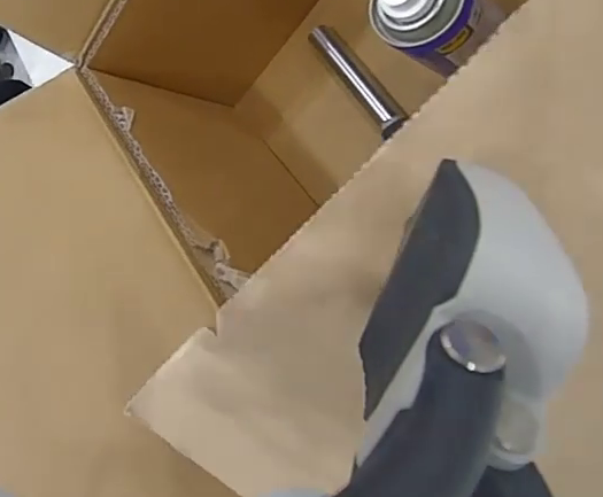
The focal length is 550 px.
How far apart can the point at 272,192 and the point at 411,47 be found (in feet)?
0.451

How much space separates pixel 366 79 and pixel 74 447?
0.895 ft

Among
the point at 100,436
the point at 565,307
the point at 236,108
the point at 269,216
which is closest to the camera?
the point at 565,307

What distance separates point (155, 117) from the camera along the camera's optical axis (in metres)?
0.324

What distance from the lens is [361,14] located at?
14.88 inches

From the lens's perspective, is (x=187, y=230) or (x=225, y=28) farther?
(x=225, y=28)

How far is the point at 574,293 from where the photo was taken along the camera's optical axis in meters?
0.093

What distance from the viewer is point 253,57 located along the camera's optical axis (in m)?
0.406

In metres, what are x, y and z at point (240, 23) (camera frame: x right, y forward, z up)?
(-0.041, 0.370, 0.150)

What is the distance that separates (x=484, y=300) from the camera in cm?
9.0

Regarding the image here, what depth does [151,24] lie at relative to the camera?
0.322 m

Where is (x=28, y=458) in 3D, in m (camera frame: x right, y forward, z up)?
(-0.110, 0.221, -0.088)

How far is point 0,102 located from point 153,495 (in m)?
0.989

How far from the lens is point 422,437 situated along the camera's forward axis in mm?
76

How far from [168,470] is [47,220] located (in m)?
0.128

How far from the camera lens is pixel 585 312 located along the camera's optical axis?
9.2cm
